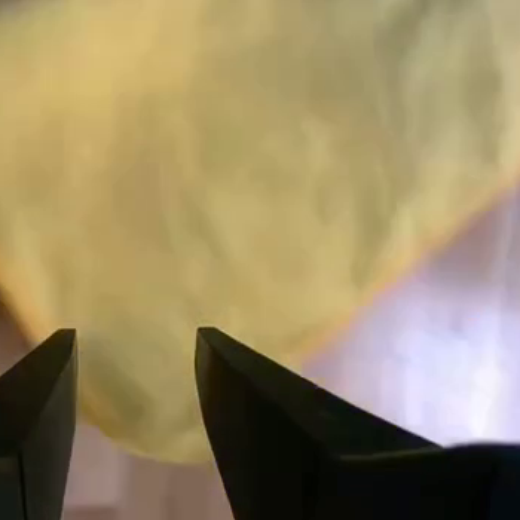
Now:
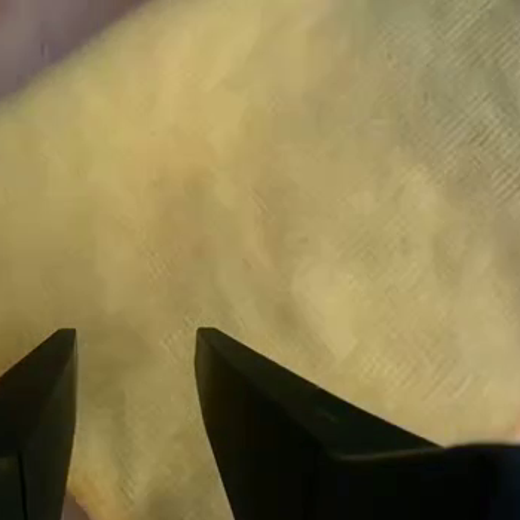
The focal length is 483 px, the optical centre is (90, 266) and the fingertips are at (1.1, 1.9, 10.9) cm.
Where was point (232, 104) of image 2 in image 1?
[191, 39]
